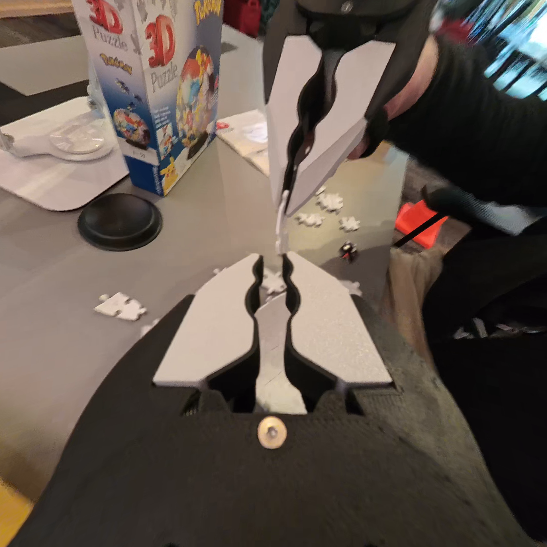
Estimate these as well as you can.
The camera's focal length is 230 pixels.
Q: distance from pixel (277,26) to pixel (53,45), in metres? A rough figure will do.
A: 0.60
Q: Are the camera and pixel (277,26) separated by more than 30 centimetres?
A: nope
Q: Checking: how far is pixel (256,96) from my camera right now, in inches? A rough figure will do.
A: 22
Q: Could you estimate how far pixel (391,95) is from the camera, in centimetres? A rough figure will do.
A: 12
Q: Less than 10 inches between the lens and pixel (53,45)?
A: nope
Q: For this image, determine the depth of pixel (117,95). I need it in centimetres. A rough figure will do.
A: 23
